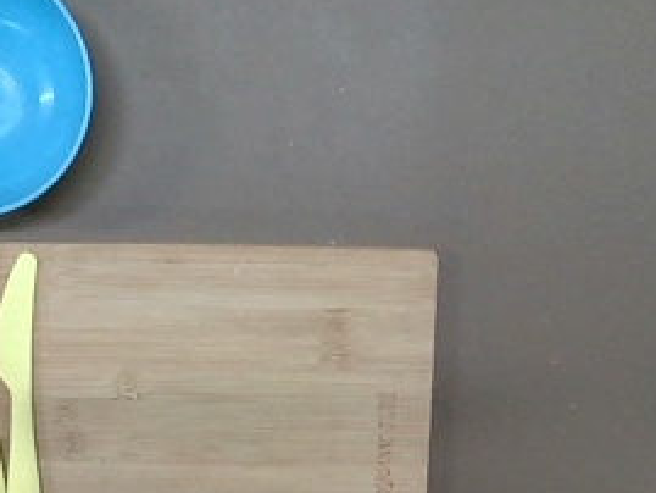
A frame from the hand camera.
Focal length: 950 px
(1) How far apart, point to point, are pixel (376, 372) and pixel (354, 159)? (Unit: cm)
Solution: ~12.3 centimetres
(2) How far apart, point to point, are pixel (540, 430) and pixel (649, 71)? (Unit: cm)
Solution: ~21.6 centimetres
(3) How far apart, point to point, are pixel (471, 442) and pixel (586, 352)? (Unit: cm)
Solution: ~8.6 centimetres
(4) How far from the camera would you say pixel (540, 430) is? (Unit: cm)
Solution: ~57.3 centimetres
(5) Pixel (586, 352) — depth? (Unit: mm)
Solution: ~574 millimetres
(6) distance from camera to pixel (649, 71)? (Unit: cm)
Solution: ~56.8 centimetres
